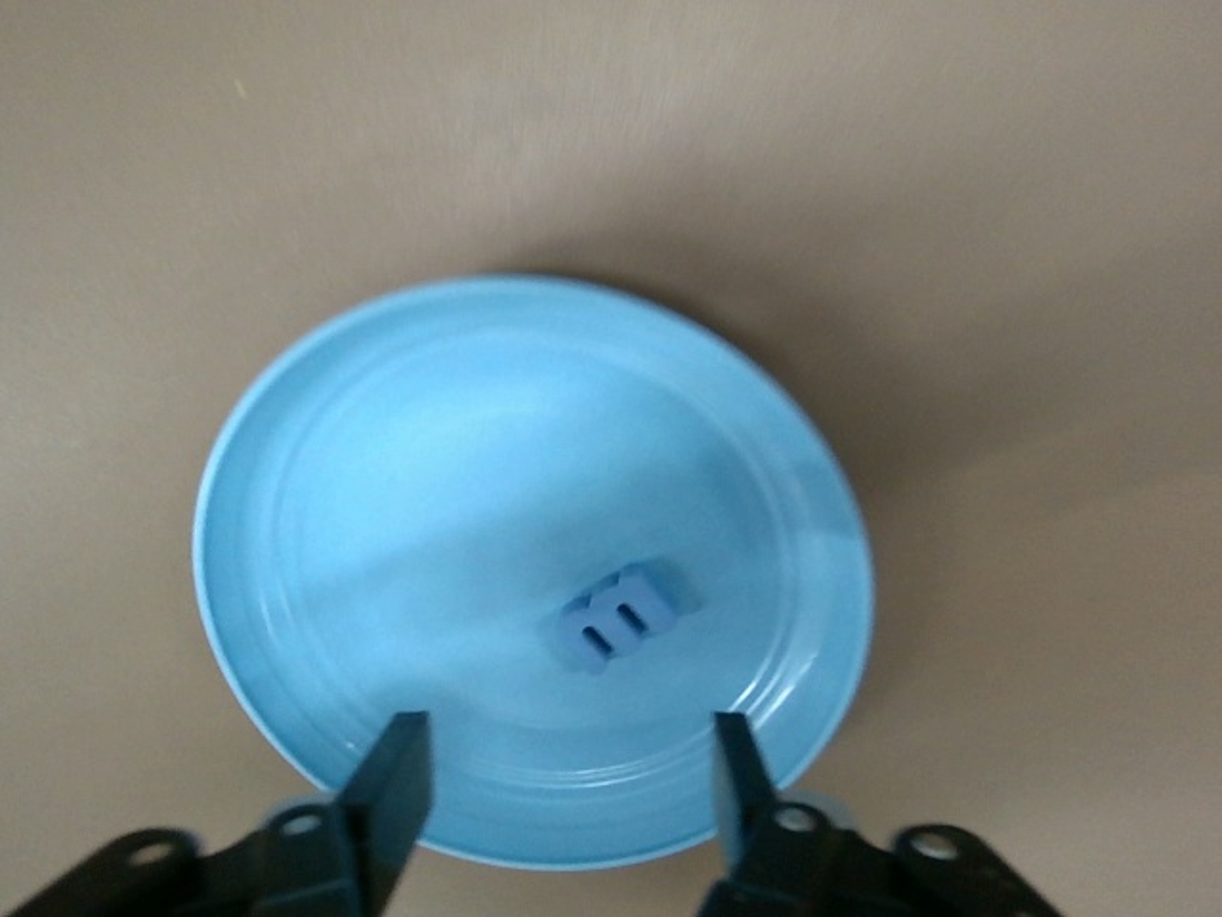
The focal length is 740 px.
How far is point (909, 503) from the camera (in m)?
0.22
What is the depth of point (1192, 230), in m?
0.19
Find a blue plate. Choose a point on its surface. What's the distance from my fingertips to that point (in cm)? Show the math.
Where the fingertips would meet: at (570, 746), depth ~ 16.4 cm
Blue plate: at (478, 447), depth ~ 21.6 cm
Forward = object depth - fingertip depth = 21.6 - 16.4 = 5.2 cm
Right of the fingertips ~ -3.0 cm
Down from the fingertips ~ -6.8 cm
Total distance = sqrt(forward**2 + right**2 + down**2) = sqrt(5.2**2 + (-3.0)**2 + (-6.8)**2) = 9.1 cm
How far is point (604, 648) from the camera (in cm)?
23.5
